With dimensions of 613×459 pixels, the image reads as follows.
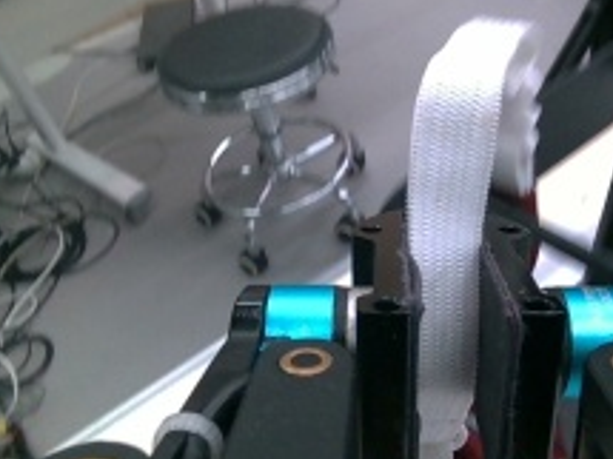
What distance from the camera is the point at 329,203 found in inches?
53.56

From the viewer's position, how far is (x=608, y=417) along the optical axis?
0.06 metres

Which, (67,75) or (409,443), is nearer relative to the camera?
(409,443)

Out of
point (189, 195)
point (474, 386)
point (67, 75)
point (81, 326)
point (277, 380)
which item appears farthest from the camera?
point (67, 75)

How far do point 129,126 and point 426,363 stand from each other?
5.953 feet

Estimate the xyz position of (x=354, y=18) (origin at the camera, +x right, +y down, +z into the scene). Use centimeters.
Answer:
(16.0, -67.7, 198.8)

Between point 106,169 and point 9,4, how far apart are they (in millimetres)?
414

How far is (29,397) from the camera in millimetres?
1200

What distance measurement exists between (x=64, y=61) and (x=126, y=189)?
0.96m

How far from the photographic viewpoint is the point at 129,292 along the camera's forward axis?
134.0 centimetres

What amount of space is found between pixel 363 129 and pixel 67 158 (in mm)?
747

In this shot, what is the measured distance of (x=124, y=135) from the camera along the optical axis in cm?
178.1

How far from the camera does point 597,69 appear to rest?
0.475ft

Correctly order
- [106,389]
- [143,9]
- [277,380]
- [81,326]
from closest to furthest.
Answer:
[277,380] → [106,389] → [81,326] → [143,9]

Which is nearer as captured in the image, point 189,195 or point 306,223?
point 306,223

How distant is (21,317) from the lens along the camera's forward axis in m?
1.35

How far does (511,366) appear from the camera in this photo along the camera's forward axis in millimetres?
75

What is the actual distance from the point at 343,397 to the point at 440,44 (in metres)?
1.83

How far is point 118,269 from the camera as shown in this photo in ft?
4.58

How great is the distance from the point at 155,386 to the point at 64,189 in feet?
2.33

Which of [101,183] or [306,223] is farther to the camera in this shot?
[101,183]

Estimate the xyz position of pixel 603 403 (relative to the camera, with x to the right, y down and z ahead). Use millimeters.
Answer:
(31, 18, 62)

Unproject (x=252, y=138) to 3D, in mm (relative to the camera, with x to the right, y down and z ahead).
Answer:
(-126, -221, 1530)
